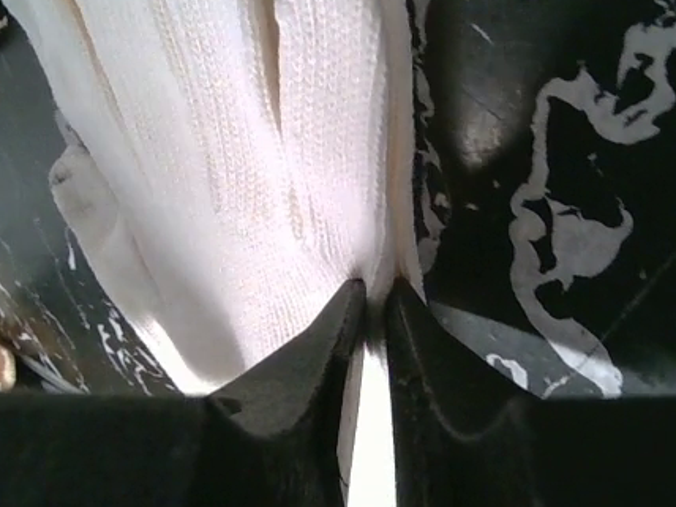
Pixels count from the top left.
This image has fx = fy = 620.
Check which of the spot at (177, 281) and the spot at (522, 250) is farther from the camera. the spot at (177, 281)
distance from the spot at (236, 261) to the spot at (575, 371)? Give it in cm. 9.3 centimeters
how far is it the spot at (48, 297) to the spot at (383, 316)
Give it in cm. 25.3 centimeters
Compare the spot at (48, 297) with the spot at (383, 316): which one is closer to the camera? the spot at (383, 316)
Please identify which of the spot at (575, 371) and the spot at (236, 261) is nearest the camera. the spot at (575, 371)
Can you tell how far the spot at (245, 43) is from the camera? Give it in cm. 12.4 centimeters
